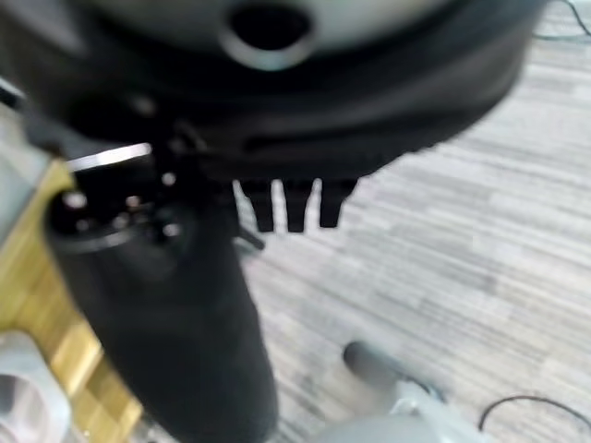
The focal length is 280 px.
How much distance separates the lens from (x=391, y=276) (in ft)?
1.896

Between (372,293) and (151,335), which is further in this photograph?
(372,293)

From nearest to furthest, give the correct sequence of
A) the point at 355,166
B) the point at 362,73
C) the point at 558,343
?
1. the point at 362,73
2. the point at 355,166
3. the point at 558,343

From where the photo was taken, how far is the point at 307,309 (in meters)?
0.622

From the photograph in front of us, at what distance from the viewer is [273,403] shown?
0.338ft

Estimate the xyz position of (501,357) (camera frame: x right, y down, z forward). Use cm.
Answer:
(35.7, 21.7, 47.6)

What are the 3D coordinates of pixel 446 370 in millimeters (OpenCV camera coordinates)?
(273, 249, 497)

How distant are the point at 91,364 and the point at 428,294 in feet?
1.944

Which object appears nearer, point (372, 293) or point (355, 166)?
point (355, 166)

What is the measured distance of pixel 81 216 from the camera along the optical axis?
0.055m

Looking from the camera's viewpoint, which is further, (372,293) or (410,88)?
(372,293)

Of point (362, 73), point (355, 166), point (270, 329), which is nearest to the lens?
point (362, 73)

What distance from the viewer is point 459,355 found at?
1.630 feet

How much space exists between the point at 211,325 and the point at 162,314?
0.011 metres

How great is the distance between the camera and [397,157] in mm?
63

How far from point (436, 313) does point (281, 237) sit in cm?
37.6

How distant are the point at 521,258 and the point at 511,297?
7.5cm

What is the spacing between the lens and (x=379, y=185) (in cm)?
65.4

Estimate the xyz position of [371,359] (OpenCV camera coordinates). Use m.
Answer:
(0.144, 0.237, 0.514)

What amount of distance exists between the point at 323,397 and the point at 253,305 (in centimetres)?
57.4

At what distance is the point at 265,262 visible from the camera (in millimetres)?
698

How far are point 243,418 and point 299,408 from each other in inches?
22.25

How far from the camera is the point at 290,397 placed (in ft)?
1.904
